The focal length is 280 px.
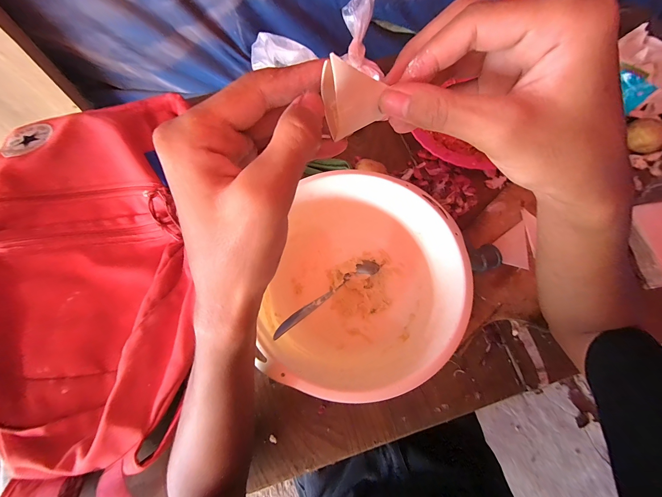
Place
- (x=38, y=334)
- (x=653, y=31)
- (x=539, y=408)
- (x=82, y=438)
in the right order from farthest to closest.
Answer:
(x=539, y=408) > (x=653, y=31) > (x=38, y=334) > (x=82, y=438)

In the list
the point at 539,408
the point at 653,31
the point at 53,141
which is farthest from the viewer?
the point at 539,408

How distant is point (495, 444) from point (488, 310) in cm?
91.8

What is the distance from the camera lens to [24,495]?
0.28m

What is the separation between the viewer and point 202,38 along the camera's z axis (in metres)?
0.61

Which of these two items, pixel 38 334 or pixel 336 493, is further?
pixel 336 493

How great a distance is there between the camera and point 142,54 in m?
0.62

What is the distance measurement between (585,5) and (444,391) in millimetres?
363

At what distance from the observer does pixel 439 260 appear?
33.3 cm

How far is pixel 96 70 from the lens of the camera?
0.66 metres

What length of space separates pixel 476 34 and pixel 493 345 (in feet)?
1.18

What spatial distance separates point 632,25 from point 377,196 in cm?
65.6

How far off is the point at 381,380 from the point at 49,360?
391 millimetres

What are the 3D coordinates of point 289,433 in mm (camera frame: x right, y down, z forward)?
(-48, 218, 329)

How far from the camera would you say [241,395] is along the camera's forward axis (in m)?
0.20

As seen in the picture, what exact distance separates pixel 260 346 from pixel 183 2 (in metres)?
0.69

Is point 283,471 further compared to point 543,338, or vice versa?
point 543,338

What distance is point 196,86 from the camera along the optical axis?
71.6 centimetres

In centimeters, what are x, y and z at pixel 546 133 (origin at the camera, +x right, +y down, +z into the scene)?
(9.7, -5.2, 12.6)

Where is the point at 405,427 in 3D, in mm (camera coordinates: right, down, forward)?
(89, 214, 335)

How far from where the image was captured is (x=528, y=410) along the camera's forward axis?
99.8 cm

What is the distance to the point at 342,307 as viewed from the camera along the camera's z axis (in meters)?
0.37

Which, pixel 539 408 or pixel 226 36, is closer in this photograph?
pixel 226 36
